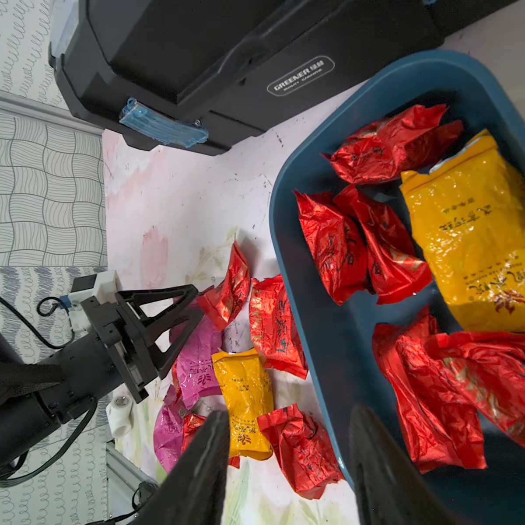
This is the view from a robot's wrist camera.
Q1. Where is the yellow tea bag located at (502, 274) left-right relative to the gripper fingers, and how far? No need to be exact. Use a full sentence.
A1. The left/right gap between the gripper fingers and the yellow tea bag located at (502, 274) measures 123 millimetres right.

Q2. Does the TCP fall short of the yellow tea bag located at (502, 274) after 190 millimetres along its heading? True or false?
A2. false

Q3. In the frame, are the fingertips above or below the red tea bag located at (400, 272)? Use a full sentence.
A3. In the frame, the fingertips are below the red tea bag located at (400, 272).

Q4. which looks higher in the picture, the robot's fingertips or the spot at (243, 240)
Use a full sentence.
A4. In the picture, the spot at (243, 240) appears higher than the robot's fingertips.

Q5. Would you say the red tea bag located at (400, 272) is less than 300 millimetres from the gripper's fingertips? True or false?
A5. true

